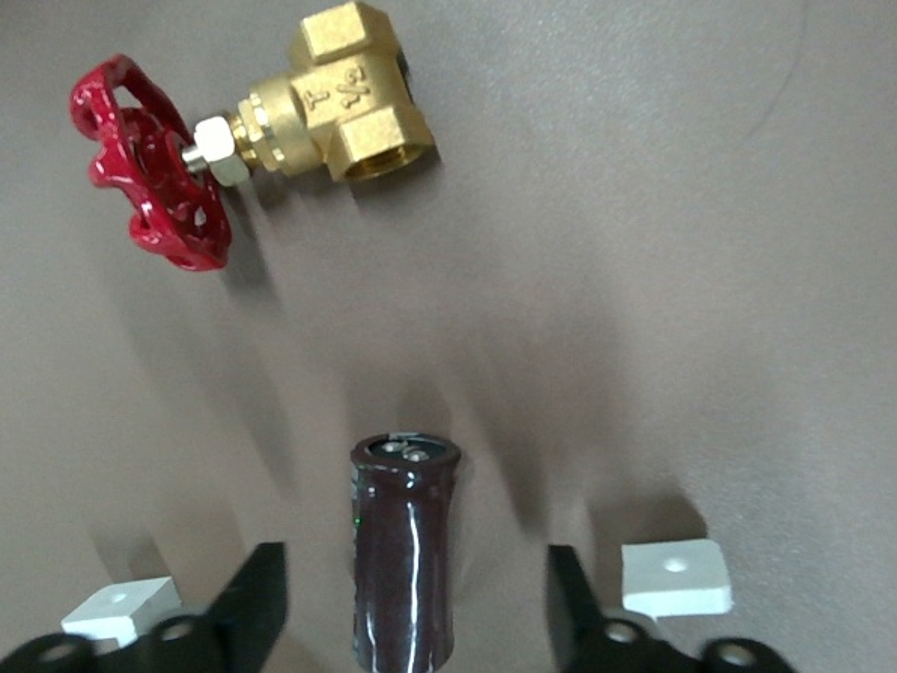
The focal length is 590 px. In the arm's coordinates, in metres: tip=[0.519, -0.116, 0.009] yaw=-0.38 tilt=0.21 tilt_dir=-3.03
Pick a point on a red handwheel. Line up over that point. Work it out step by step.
Red handwheel: at (181, 225)
Spot straight below the gripper: (415, 588)
Offset right in the picture: about -0.048 m
Offset up in the picture: about 0.100 m
Picture right, in the arm's axes = (cos(yaw), sin(yaw)) = (cos(-0.38), sin(-0.38)) = (0.929, -0.371)
Picture up, in the arm's axes = (-sin(yaw), cos(yaw)) = (0.371, 0.929)
Move = offset right * picture right + offset up * picture up = -0.048 * (0.929, -0.371) + 0.100 * (0.371, 0.929) = (-0.007, 0.111) m
Goal = tip + move = (0.519, -0.116) + (-0.007, 0.111) = (0.512, -0.005) m
Length of the move = sqrt((-0.007)^2 + 0.111^2) = 0.111 m
Lined up before the move (within 0.02 m)? 0.111 >= 0.02, so no
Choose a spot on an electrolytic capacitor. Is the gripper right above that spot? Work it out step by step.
Electrolytic capacitor: at (405, 478)
Spot straight below the gripper: (415, 588)
Offset right in the picture: about 0.002 m
Offset up in the picture: about 0.038 m
Picture right, in the arm's axes = (cos(yaw), sin(yaw)) = (cos(-0.38), sin(-0.38)) = (0.929, -0.371)
Picture up, in the arm's axes = (-sin(yaw), cos(yaw)) = (0.371, 0.929)
Move = offset right * picture right + offset up * picture up = 0.002 * (0.929, -0.371) + 0.038 * (0.371, 0.929) = (0.016, 0.035) m
Goal = tip + move = (0.519, -0.116) + (0.016, 0.035) = (0.535, -0.081) m
Length of the move = sqrt(0.016^2 + 0.035^2) = 0.038 m
Lined up (within 0.02 m)? 0.038 >= 0.02, so no
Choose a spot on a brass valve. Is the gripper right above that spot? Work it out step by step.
Brass valve: at (345, 113)
Spot straight below the gripper: (415, 588)
Offset right in the picture: about -0.010 m
Offset up in the picture: about 0.125 m
Picture right, in the arm's axes = (cos(yaw), sin(yaw)) = (cos(-0.38), sin(-0.38)) = (0.929, -0.371)
Picture up, in the arm's axes = (-sin(yaw), cos(yaw)) = (0.371, 0.929)
Move = offset right * picture right + offset up * picture up = -0.010 * (0.929, -0.371) + 0.125 * (0.371, 0.929) = (0.037, 0.120) m
Goal = tip + move = (0.519, -0.116) + (0.037, 0.120) = (0.556, 0.004) m
Length of the move = sqrt(0.037^2 + 0.120^2) = 0.126 m
Lined up (within 0.02 m)? 0.126 >= 0.02, so no
